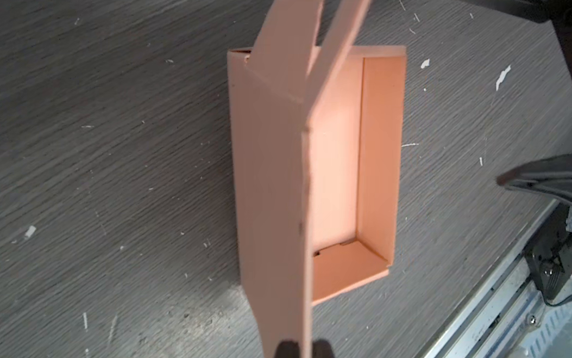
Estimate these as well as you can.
Tell which is farther away: the spot at pixel column 48, row 96 or the box at column 378, row 138.
A) the box at column 378, row 138
B) the spot at pixel column 48, row 96
Answer: A) the box at column 378, row 138
From where this photo was taken, how far away is the spot at pixel column 140, row 215?
A) 49 centimeters
B) 23 centimeters
Answer: B) 23 centimeters
What is the depth separation between the spot at pixel column 8, row 48 and the spot at pixel column 540, row 272, the farther of the two?
A) 10 centimeters
B) 20 centimeters
C) 14 centimeters
D) 28 centimeters
Answer: B) 20 centimeters
Let me know the depth of the spot at pixel column 481, row 272.
A) 65 centimeters
B) 37 centimeters
Answer: B) 37 centimeters
Hey, which is nearer the camera, the spot at pixel column 503, row 104 or the spot at pixel column 188, row 192?
A) the spot at pixel column 188, row 192
B) the spot at pixel column 503, row 104
Answer: A) the spot at pixel column 188, row 192
